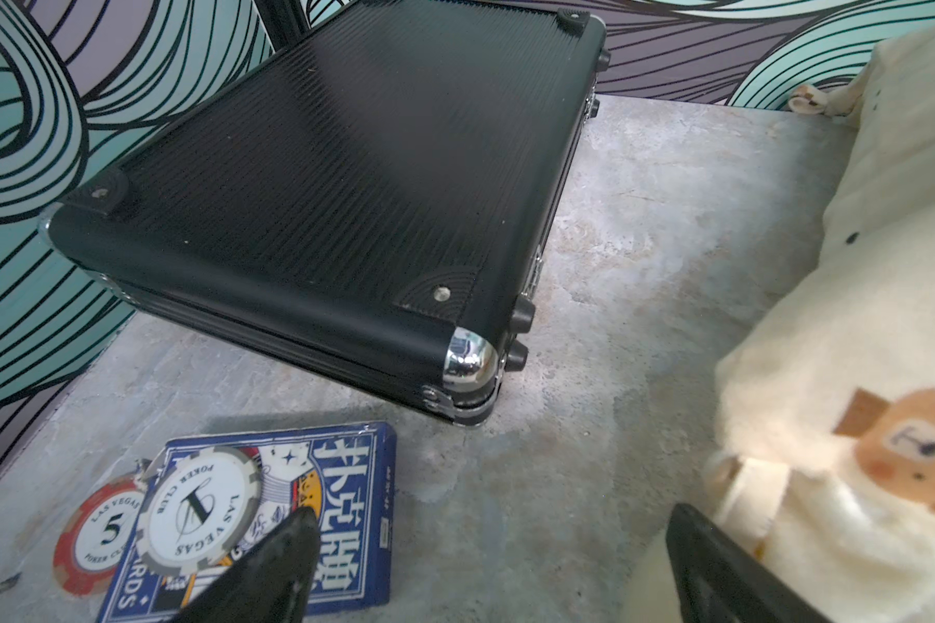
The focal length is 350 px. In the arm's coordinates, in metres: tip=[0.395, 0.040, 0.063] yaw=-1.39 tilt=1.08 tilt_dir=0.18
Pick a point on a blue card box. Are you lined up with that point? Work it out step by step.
Blue card box: pixel (345, 501)
Going straight down, the gripper lands at: (495, 532)
Gap right in the picture ≈ -0.056 m
Gap up in the picture ≈ 0.008 m
Picture right, in the arm's axes = (cos(yaw), sin(yaw)) = (cos(-1.39), sin(-1.39)) = (0.180, -0.984)
Picture up, in the arm's axes = (-sin(yaw), cos(yaw)) = (0.984, 0.180)
Move = gap right * picture right + gap up * picture up = -0.056 * (0.180, -0.984) + 0.008 * (0.984, 0.180) = (-0.002, 0.057) m
Goal = tip + move = (0.395, 0.040) + (-0.002, 0.057) = (0.393, 0.097) m
Distance to move = sqrt((-0.002)^2 + 0.057^2) = 0.057 m
Lined up (within 0.02 m)? 0.057 >= 0.02, so no
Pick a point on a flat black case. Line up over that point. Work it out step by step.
Flat black case: pixel (334, 188)
Going straight down, the gripper lands at: (495, 532)
Gap right in the picture ≈ -0.073 m
Gap up in the picture ≈ 0.124 m
Picture right, in the arm's axes = (cos(yaw), sin(yaw)) = (cos(-1.39), sin(-1.39)) = (0.180, -0.984)
Picture up, in the arm's axes = (-sin(yaw), cos(yaw)) = (0.984, 0.180)
Move = gap right * picture right + gap up * picture up = -0.073 * (0.180, -0.984) + 0.124 * (0.984, 0.180) = (0.109, 0.094) m
Goal = tip + move = (0.395, 0.040) + (0.109, 0.094) = (0.504, 0.134) m
Distance to move = sqrt(0.109^2 + 0.094^2) = 0.144 m
Lined up to begin with (within 0.02 m)? 0.144 >= 0.02, so no
